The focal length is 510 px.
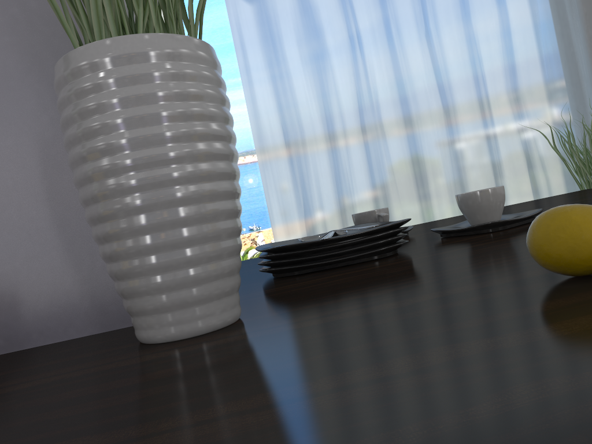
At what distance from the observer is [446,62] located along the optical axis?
3690 mm

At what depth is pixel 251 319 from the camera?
0.45 meters

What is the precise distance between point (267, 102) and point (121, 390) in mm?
3350

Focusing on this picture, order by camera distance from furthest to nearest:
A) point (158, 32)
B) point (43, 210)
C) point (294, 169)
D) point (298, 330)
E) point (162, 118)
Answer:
point (294, 169), point (43, 210), point (158, 32), point (162, 118), point (298, 330)

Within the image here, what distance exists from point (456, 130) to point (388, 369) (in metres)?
3.69

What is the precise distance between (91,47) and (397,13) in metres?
3.64

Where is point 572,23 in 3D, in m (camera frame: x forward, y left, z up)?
(3.73, -2.01, 1.44)

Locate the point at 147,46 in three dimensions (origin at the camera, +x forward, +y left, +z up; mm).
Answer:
(400, 116, 137)

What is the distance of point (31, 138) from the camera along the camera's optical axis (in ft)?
1.82

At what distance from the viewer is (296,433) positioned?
191 mm

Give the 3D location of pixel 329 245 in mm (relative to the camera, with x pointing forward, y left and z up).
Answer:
(705, -46, -33)

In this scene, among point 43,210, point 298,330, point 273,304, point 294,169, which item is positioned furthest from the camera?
point 294,169

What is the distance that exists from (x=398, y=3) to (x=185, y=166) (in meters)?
3.67

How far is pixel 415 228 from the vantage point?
4.18 feet

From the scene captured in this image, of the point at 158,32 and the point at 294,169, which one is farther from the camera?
the point at 294,169

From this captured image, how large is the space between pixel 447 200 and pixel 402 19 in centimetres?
133

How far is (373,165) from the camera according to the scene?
3.59 meters

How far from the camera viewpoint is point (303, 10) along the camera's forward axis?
3550 millimetres

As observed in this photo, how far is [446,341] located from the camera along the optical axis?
27 cm

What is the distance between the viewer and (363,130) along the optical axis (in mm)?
3567

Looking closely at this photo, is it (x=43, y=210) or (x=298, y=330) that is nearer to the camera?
(x=298, y=330)

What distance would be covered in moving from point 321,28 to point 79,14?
3.41m

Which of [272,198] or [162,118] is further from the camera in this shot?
[272,198]
